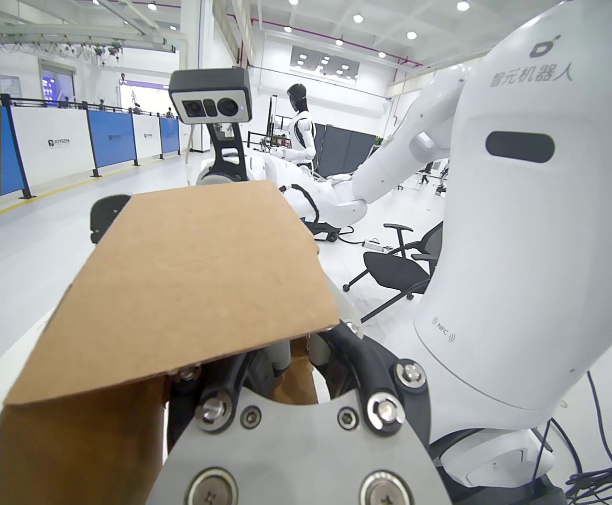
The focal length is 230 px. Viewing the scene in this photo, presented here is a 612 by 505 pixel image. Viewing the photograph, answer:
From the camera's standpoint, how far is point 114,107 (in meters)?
3.927

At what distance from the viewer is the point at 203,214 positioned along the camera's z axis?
10.4cm

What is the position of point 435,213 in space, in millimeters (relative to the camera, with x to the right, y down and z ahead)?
(3023, -987, 4944)

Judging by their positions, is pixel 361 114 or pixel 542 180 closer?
pixel 542 180

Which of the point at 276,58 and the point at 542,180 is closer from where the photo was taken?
the point at 542,180

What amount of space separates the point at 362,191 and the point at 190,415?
470mm

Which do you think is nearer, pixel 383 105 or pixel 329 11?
pixel 329 11

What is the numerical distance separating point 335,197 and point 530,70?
323mm

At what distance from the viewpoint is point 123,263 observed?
7.6 cm

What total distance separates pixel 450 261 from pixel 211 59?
292.11 inches

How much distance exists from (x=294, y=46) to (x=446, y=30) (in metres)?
3.698

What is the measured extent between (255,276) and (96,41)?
736.1cm

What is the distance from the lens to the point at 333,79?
6.213 metres

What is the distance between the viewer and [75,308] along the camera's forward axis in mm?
60

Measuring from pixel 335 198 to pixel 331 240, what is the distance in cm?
242.4

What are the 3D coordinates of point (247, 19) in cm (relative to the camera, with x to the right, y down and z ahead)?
(-120.5, -576.6, 514.9)

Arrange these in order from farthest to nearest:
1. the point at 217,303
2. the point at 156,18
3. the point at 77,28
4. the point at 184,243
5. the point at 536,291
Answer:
the point at 156,18 > the point at 77,28 > the point at 536,291 > the point at 184,243 > the point at 217,303

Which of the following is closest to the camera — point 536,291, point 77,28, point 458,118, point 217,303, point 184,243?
point 217,303

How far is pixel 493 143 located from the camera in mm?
219

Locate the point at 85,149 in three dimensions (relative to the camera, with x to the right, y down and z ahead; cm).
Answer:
(-324.5, -166.3, 328.6)

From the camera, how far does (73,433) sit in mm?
51

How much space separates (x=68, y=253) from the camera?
1784 millimetres

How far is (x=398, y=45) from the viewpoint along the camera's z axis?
559.4cm
